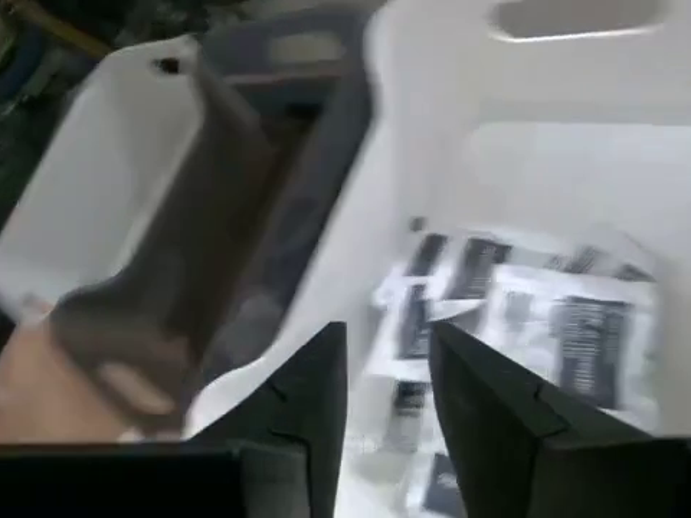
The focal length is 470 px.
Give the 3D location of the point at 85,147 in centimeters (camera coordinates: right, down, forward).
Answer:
(-20.3, -8.7, 36.5)

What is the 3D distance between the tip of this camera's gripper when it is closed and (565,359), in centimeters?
8.0

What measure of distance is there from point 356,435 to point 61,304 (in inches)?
6.78

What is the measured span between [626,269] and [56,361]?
1.376 ft

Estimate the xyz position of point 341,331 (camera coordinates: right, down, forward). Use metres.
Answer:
(-0.001, 0.015, 0.098)

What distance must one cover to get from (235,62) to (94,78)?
0.154 metres

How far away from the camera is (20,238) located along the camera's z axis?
339 millimetres

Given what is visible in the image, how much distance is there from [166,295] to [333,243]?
0.468 feet

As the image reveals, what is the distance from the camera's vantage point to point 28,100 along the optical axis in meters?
2.671

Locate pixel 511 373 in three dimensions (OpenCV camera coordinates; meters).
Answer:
(0.027, 0.019, 0.076)

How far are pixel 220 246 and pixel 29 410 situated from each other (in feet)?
0.779

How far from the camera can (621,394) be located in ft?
0.485

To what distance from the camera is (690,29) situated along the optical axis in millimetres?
143

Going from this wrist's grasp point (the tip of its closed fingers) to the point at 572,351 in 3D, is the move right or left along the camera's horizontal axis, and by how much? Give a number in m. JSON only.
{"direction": "right", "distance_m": 0.065}

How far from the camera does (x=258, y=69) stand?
0.276m

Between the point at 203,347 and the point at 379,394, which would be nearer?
the point at 379,394

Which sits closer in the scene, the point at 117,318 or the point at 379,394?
the point at 379,394

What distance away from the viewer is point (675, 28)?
14.5 centimetres

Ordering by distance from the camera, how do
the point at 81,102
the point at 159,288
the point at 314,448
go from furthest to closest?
the point at 81,102
the point at 159,288
the point at 314,448

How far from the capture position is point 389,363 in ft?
0.620

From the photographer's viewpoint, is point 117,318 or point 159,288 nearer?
point 117,318

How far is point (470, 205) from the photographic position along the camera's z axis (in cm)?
21.8

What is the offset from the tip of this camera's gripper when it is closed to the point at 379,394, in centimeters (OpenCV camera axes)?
(0.3, 4.1, 9.4)

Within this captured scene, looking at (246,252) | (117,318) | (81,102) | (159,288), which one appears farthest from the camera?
(81,102)

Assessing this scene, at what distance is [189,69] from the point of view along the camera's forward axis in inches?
11.06

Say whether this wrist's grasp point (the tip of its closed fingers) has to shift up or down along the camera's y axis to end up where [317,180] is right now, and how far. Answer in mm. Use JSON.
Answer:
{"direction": "up", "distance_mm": 50}

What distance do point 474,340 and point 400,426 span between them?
10.3 centimetres
